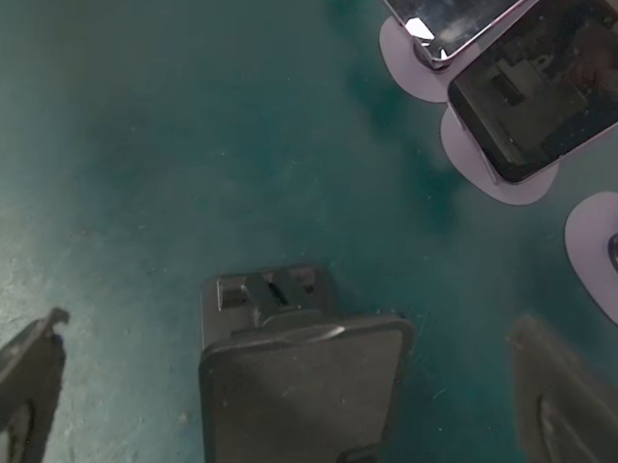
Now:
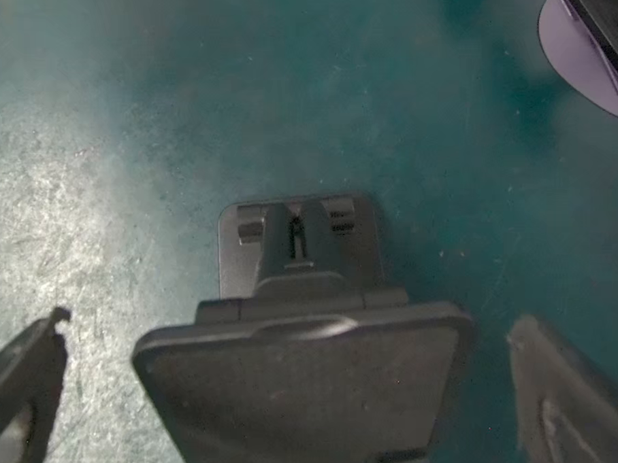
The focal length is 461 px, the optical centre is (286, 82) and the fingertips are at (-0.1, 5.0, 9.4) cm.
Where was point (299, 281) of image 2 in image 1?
[295, 315]
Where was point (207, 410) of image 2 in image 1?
[239, 409]
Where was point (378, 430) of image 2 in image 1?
[349, 424]
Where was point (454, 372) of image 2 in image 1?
[400, 370]
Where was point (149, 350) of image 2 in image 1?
[214, 354]
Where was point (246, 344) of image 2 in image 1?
[277, 346]
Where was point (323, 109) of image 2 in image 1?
[282, 196]
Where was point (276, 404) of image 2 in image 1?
[286, 400]
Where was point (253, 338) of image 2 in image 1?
[282, 342]
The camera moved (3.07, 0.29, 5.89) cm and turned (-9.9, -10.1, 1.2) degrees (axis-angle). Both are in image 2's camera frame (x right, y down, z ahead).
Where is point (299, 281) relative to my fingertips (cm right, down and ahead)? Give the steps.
In image 1: (295, 315)
Lens distortion: small
Without the rotation = (295, 315) rotated by (9.9, 10.1, -1.2) degrees = (378, 224)
Parallax in x = 378 − 299 = 79 px
Pixels from centre = 378 − 286 = 92 px
Depth = (focal length × move right − pixels from centre × move ahead) ÷ parallax = (461 × 3.07 − 92 × 5.89) ÷ 79 = (1415.27 − 541.88) ÷ 79 = 873.39 ÷ 79 = 11.1 cm
Right of the camera ≈ 0.3 cm
Down from the camera ≈ 4.5 cm
From the fingertips = (right, down, depth) − fingertips = (0.3, 4.5, 11.1) − (-0.1, 5.0, 9.4) = (0.4, -0.5, 1.7) cm
Between the fingers? no
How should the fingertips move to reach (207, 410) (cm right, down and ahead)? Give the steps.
In image 1: (239, 409)
Lens distortion: small
Without the rotation = (239, 409) rotated by (9.9, 10.1, -1.2) degrees = (327, 301)
Parallax in x = 327 − 207 = 120 px
Pixels from centre = 327 − 286 = 41 px
Depth = (focal length × move right − pixels from centre × move ahead) ÷ parallax = (461 × 3.07 − 41 × 5.89) ÷ 120 = (1415.27 − 241.49) ÷ 120 = 1173.78 ÷ 120 = 9.8 cm
Right of the camera ≈ -1.7 cm
Down from the camera ≈ 6.6 cm
From the fingertips = (right, down, depth) − fingertips = (-1.7, 6.6, 9.8) − (-0.1, 5.0, 9.4) = (-1.6, 1.6, 0.4) cm
Between the fingers? maybe
